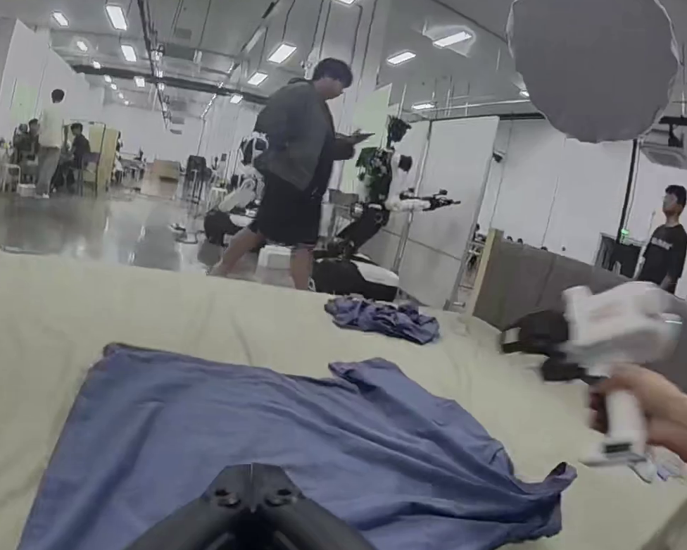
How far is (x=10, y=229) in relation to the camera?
9.058ft

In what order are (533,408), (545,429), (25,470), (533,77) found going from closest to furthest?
(25,470), (545,429), (533,408), (533,77)

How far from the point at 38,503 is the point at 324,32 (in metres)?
7.276

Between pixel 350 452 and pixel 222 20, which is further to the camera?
pixel 222 20

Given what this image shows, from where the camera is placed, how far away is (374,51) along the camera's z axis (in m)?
6.331

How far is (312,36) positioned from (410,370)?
754.9 cm

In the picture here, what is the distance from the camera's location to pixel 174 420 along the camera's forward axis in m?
0.435

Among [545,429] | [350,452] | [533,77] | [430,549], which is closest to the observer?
[430,549]

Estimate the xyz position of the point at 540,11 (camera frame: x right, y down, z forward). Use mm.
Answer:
(926, -1132, 1411)

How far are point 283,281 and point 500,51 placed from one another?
7.724 meters

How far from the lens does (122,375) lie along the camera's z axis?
479 mm

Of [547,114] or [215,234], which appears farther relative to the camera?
[215,234]

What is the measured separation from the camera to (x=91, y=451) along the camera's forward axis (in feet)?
1.073

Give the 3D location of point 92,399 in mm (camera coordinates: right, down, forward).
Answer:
(-302, 154, 405)

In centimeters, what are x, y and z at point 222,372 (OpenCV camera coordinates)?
(-18.6, 15.3, 59.0)

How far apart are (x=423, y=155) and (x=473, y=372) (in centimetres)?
337.8

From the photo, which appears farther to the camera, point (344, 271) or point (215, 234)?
point (215, 234)

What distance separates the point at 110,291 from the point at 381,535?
0.771 meters

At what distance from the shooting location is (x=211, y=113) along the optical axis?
24.218 ft

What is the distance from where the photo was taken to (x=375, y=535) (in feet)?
1.156

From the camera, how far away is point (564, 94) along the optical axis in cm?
152.9

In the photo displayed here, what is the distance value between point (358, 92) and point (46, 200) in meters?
5.289

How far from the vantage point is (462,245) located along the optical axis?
10.811 ft
